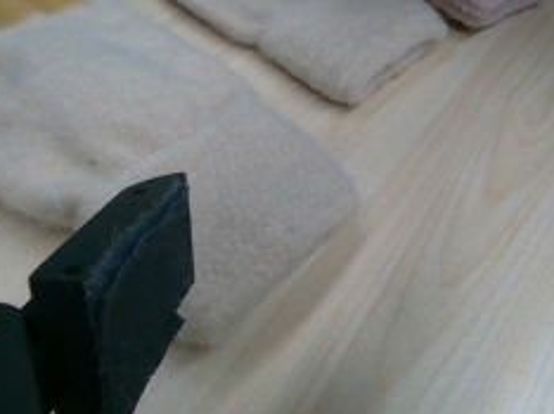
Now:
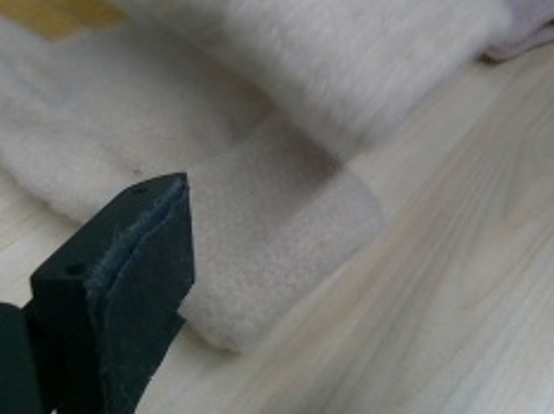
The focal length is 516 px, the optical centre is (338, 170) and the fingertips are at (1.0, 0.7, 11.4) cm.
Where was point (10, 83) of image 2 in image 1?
out of view
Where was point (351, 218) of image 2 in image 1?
[323, 199]
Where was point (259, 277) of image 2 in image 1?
[225, 267]
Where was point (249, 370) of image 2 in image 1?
[222, 363]
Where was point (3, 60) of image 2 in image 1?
out of view
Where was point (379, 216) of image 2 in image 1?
[354, 195]
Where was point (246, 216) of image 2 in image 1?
[211, 202]
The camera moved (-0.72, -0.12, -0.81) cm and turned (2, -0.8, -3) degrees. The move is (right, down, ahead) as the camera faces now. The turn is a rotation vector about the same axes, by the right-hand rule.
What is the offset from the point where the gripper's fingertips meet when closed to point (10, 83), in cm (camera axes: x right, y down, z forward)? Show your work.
Same point in image 1: out of view, so can't triangulate
Depth by eye ≈ 18.4 cm
Right of the camera = (x - centre x) × depth / focal length = (10 - 338) × 18.4 / 516 = -11.7 cm
Down from the camera = (y - centre y) × depth / focal length = (83 - 170) × 18.4 / 516 = -3.1 cm
From the fingertips = (right, down, depth) - fingertips = (-11.7, -3.1, 18.4) - (1.0, 0.7, 11.4) = (-12.7, -3.8, 7.0) cm
Would closing now pinch that exact spot? no
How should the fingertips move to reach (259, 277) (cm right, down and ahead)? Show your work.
Same point in image 1: (225, 267)
Lens distortion: small
Without the rotation = (225, 267) rotated by (-2, 0.8, 3) degrees = (226, 280)
Disparity in x = 226 - 259 = -33 px
Pixels from centre = 226 - 338 = -112 px
Depth = (focal length × move right - pixels from centre × move ahead) / disparity = (516 × (-0.72) - (-112) × (-0.81)) / (-33) = (-371.52 - 90.72) / (-33) = -462.24 / (-33) = 14.0 cm
Right of the camera = (x - centre x) × depth / focal length = (259 - 338) × 14.0 / 516 = -2.1 cm
Down from the camera = (y - centre y) × depth / focal length = (277 - 170) × 14.0 / 516 = 2.9 cm
From the fingertips = (right, down, depth) - fingertips = (-2.1, 2.9, 14.0) - (1.0, 0.7, 11.4) = (-3.1, 2.2, 2.6) cm
Would closing now pinch that exact spot? no
